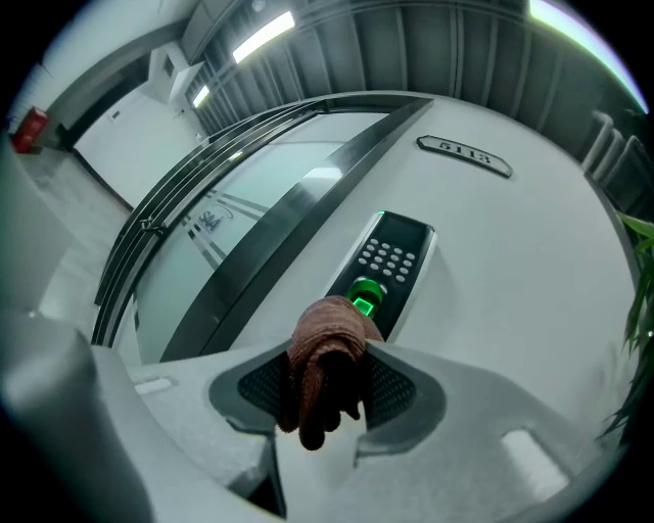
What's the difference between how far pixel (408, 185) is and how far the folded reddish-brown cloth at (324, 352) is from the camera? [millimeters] roughly 178mm
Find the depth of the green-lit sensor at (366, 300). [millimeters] roughly 136mm
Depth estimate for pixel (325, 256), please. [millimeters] roughly 213mm
